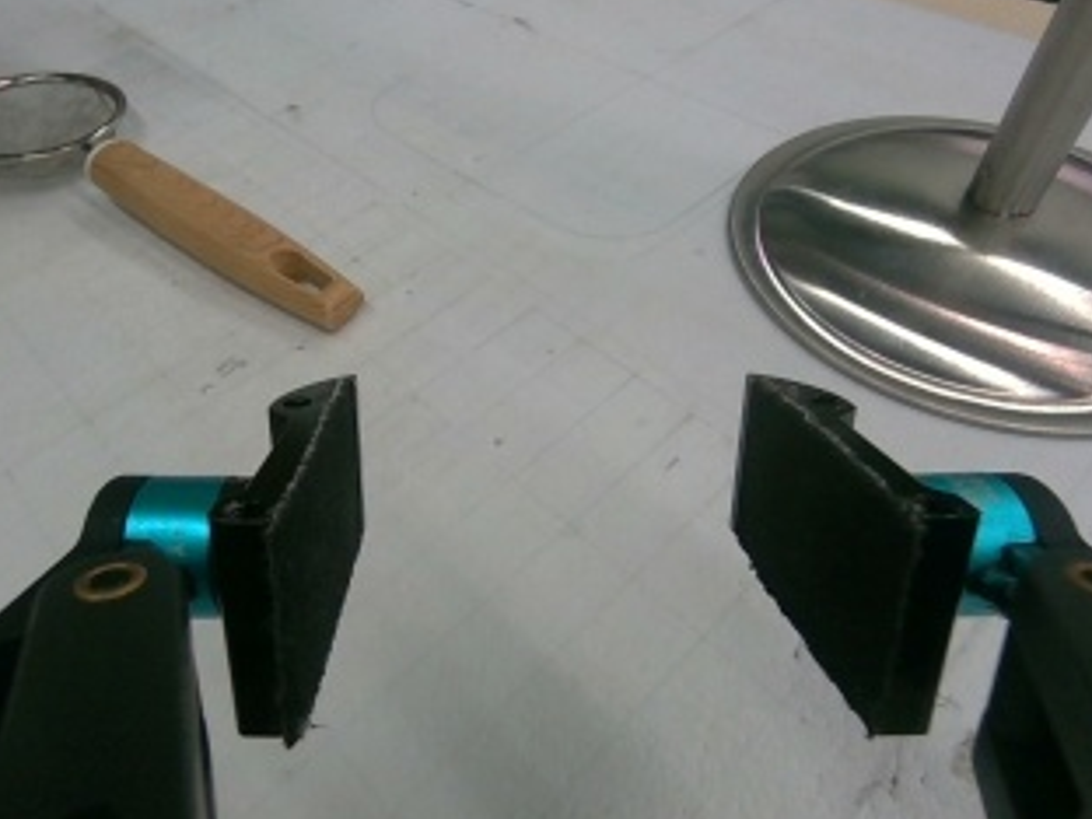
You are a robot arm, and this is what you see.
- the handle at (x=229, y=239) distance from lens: 237 mm
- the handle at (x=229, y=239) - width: 21 mm
